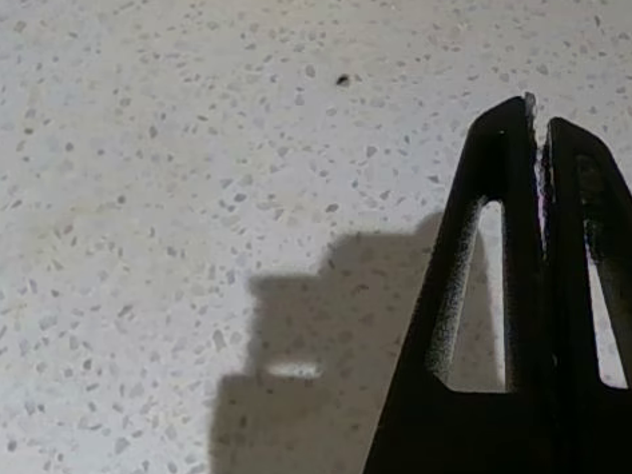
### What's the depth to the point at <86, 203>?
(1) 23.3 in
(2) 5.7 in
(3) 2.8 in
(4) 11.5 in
(4) 11.5 in

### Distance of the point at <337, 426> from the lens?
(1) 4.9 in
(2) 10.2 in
(2) 10.2 in

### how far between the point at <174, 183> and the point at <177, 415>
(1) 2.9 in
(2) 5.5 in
(1) 2.9 in

